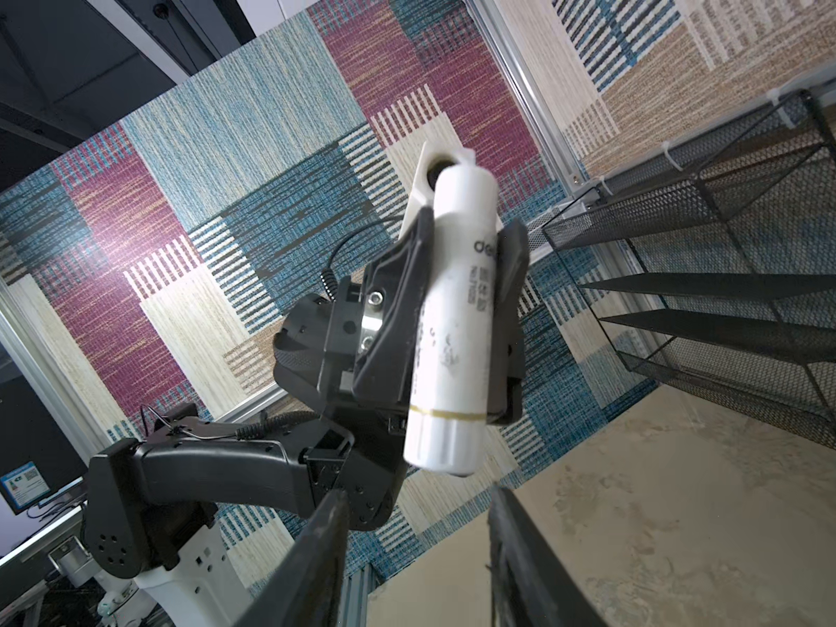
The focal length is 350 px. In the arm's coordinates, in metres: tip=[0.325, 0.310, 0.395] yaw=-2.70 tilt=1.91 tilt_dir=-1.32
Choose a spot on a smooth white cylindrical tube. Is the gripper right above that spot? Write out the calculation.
Smooth white cylindrical tube: at (452, 325)
Where the gripper would land: below the picture
Gap right in the picture: about 0.032 m
Gap up in the picture: about 0.018 m
Picture right, in the arm's axes = (cos(yaw), sin(yaw)) = (cos(-2.70), sin(-2.70)) = (-0.904, -0.427)
Picture up, in the arm's axes = (-sin(yaw), cos(yaw)) = (0.427, -0.904)
Move = gap right * picture right + gap up * picture up = 0.032 * (-0.904, -0.427) + 0.018 * (0.427, -0.904) = (-0.021, -0.030) m
Goal = tip + move = (0.325, 0.310) + (-0.021, -0.030) = (0.304, 0.280) m
Distance to move = sqrt((-0.021)^2 + (-0.030)^2) = 0.037 m
Lined up (within 0.02 m)? 0.037 >= 0.02, so no
